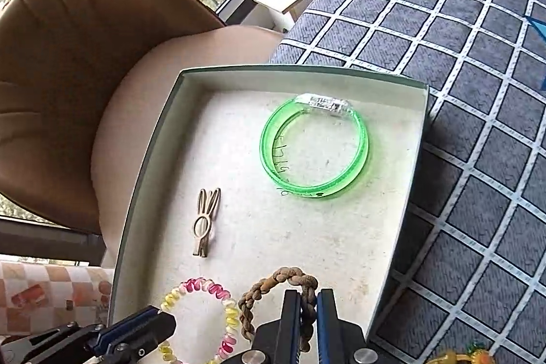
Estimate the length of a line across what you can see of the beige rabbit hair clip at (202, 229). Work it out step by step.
Actual size ≈ 5.3 cm
Endpoints: (197, 256), (210, 191)
Apparent size = √((210 - 197)² + (256 - 191)²) = 66 px
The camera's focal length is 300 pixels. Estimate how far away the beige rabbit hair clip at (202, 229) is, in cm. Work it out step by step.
Distance from the camera = focal length · actual size / apparent size = 300 · 5.3 / 66 = 24.1 cm
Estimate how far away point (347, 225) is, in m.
0.196
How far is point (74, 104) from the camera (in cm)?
47.0
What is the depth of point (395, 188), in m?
0.189
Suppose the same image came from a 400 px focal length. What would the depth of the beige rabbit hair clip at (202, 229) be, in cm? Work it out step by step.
Distance from the camera = focal length · actual size / apparent size = 400 · 5.3 / 66 = 32.1 cm
